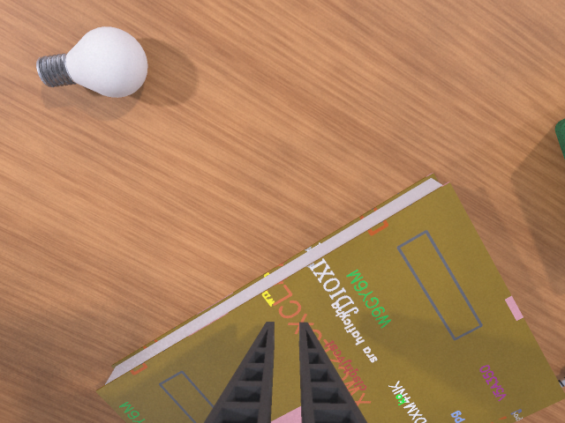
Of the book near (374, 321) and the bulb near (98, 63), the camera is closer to the bulb.
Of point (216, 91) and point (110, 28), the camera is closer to point (110, 28).
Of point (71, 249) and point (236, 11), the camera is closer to point (236, 11).
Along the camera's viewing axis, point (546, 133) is 18 cm out.
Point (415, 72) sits 17 cm from the camera.
